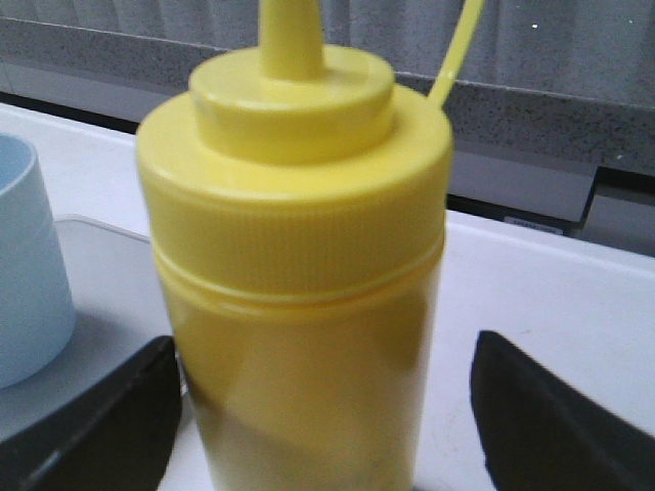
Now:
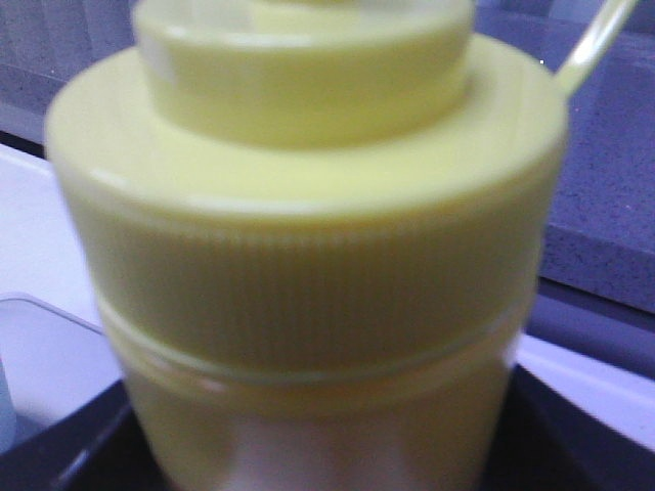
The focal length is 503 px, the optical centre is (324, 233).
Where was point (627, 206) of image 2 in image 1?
out of view
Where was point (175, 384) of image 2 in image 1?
moved
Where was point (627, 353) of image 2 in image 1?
out of view
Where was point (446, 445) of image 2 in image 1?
on the gripper
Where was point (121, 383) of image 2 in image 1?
on the gripper
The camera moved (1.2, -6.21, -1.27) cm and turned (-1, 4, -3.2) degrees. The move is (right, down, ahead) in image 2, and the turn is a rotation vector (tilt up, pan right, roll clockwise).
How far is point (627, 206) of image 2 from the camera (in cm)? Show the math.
Same point in image 1: out of view, so can't triangulate
Depth by eye: about 32.9 cm
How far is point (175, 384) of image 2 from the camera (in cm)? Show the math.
Same point in image 1: it moved, so can't triangulate
Depth by eye: about 6.0 cm
